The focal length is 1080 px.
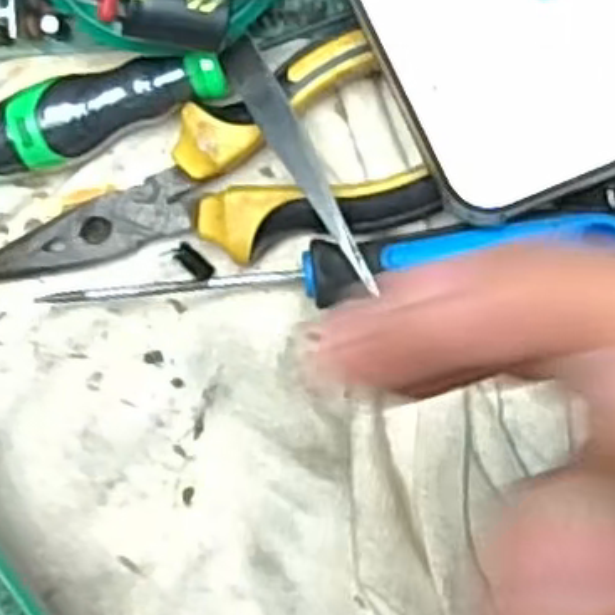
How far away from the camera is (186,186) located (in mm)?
302

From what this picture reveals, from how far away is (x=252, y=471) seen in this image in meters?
0.304

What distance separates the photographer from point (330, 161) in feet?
1.037

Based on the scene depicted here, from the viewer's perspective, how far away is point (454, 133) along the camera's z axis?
0.284 m

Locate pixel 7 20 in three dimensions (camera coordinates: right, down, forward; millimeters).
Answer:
(-85, -80, 291)

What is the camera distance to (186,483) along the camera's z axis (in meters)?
0.310

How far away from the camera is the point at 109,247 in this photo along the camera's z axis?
0.307 meters

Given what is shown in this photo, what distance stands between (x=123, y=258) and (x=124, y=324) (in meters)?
0.019

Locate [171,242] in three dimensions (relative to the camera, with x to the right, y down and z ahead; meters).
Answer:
(-0.039, -0.019, 0.306)

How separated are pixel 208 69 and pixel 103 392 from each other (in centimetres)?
9.7

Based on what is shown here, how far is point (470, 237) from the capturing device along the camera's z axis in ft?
0.951

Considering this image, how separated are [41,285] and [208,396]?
59mm

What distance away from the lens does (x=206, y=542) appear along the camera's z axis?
309 millimetres

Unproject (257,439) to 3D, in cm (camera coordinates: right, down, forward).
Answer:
(-1.4, 3.6, 30.4)

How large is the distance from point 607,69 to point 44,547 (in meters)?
0.202

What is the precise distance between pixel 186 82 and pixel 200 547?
129mm

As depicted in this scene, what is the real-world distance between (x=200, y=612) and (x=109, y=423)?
0.058 metres

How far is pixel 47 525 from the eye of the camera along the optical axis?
12.17 inches
